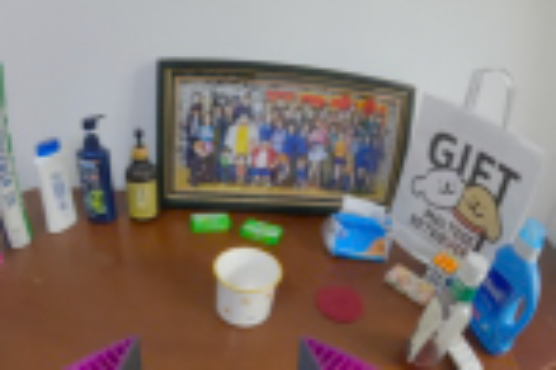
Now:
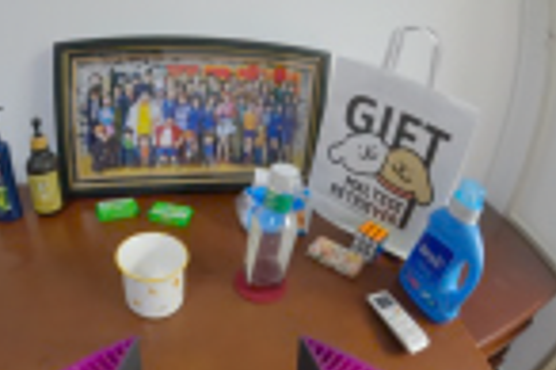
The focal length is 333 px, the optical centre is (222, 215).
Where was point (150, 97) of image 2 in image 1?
[249, 119]
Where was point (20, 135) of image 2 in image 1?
[122, 144]
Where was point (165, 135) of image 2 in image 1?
[261, 156]
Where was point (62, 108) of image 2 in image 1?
[163, 122]
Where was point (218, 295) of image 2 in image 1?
[302, 311]
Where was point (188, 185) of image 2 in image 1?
[279, 205]
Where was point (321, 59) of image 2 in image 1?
[408, 93]
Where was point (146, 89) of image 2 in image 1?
[245, 111]
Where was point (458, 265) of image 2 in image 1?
[516, 300]
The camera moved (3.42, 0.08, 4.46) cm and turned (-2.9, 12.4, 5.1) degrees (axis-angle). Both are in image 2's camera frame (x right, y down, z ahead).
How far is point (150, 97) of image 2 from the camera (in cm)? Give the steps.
Same point in image 1: (249, 119)
Lens distortion: too large to triangulate
Estimated depth ≈ 64.8 cm
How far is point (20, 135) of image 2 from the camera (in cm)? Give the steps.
Same point in image 1: (122, 144)
Lens distortion: too large to triangulate
Estimated depth ≈ 66.2 cm
